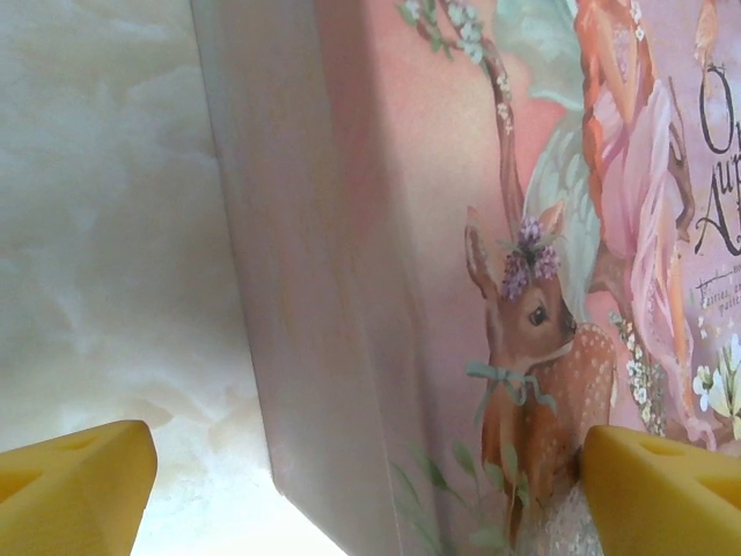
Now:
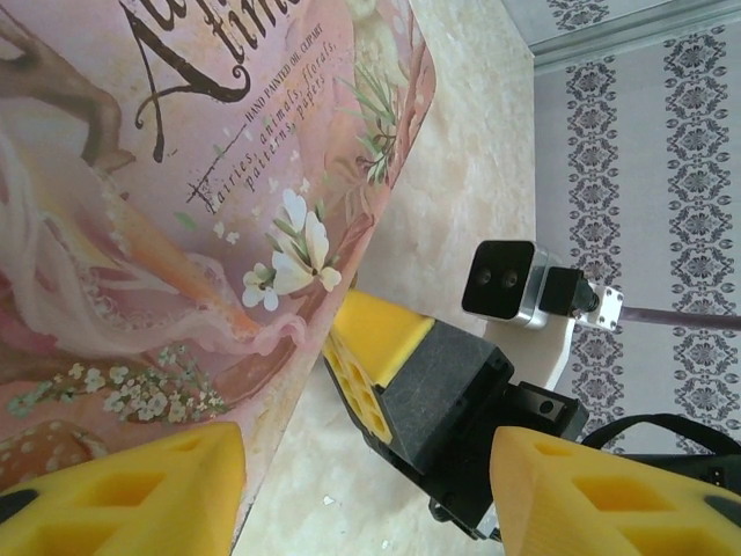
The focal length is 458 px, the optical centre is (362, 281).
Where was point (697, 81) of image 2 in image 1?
out of view
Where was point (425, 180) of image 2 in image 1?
hidden
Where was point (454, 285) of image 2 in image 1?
out of view
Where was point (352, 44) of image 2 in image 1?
out of view
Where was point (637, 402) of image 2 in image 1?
out of view
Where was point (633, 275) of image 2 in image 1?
out of view
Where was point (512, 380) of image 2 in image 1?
out of view
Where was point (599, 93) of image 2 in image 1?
out of view
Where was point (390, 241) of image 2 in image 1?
hidden
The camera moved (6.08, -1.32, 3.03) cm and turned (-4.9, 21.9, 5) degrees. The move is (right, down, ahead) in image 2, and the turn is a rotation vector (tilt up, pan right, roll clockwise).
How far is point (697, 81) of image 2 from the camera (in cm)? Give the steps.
In image 1: out of view, so can't triangulate
Depth ≈ 63.5 cm
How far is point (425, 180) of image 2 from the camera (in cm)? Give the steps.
In image 1: hidden, so can't triangulate
Depth ≈ 38.2 cm
